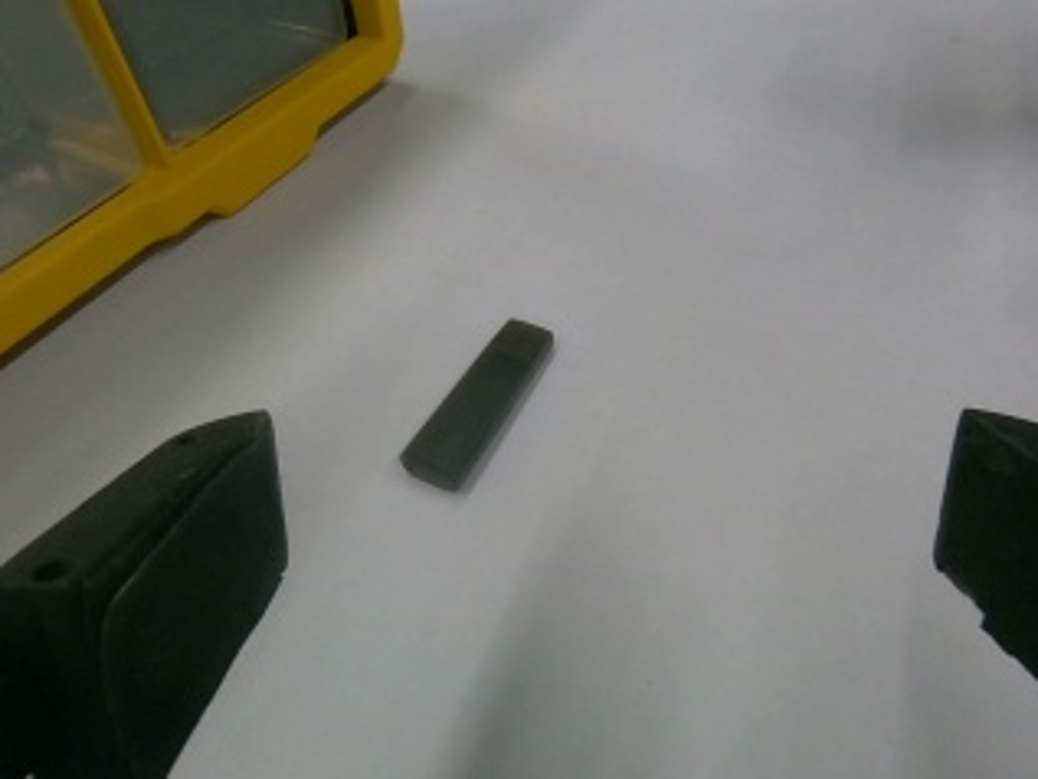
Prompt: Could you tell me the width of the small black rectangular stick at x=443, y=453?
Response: 1.8 cm

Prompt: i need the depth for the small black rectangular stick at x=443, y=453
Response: 19.2 cm

